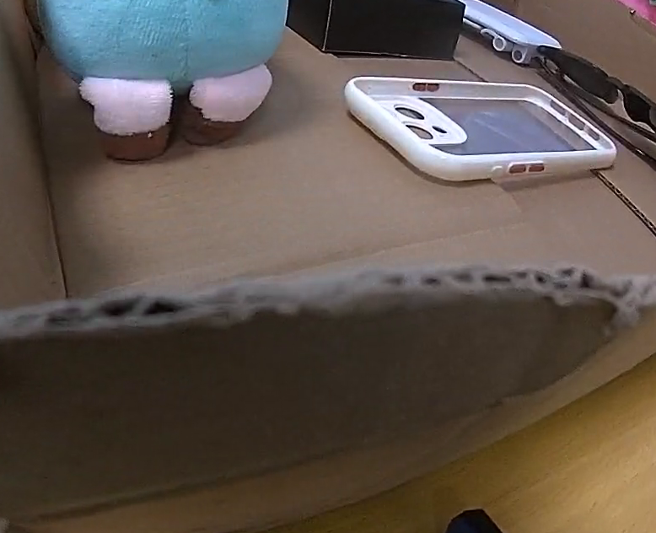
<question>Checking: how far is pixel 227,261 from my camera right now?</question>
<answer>About 14.6 centimeters.</answer>
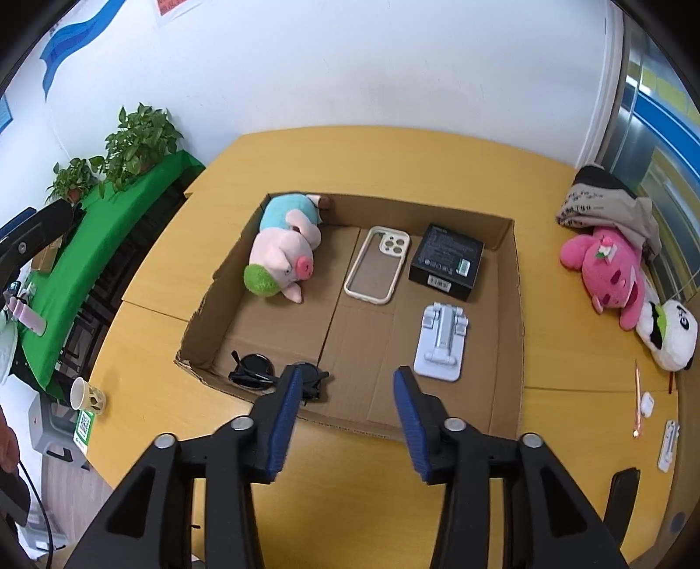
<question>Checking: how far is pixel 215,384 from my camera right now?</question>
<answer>About 30.0 centimeters.</answer>
